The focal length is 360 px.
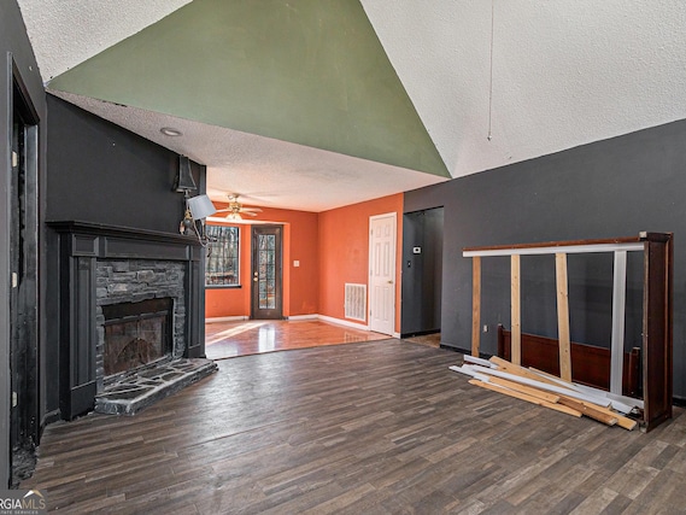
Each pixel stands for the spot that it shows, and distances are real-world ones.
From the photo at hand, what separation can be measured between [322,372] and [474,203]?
317 centimetres

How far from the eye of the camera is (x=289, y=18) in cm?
380

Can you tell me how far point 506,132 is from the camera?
428 cm

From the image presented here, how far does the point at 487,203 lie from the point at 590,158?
136cm

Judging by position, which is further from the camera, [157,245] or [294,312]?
[294,312]

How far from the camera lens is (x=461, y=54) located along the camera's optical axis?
3.87m

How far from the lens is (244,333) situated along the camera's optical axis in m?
6.69

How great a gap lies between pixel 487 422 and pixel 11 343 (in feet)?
10.6

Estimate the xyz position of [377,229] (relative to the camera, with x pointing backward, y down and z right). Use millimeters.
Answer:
(-6885, -531, 681)

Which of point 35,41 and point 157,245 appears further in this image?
point 157,245

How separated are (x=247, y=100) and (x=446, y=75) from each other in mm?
2303

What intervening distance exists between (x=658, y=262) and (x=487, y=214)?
7.53ft

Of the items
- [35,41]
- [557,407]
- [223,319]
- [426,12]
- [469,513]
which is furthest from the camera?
[223,319]

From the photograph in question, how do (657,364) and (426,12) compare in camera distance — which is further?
(426,12)

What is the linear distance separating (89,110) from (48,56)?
54cm

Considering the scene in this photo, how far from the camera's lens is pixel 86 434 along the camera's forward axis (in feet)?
8.79

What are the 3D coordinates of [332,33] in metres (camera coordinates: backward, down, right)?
(-4.13, -2.57, -0.12)

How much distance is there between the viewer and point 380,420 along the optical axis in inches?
113

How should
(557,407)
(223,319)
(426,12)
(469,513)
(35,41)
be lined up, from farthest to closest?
(223,319)
(426,12)
(557,407)
(35,41)
(469,513)

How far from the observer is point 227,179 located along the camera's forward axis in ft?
18.4

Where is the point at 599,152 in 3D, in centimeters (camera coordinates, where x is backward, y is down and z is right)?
(-376, -113, 277)

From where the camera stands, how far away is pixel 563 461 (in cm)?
226

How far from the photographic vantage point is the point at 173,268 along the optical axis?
13.9 feet
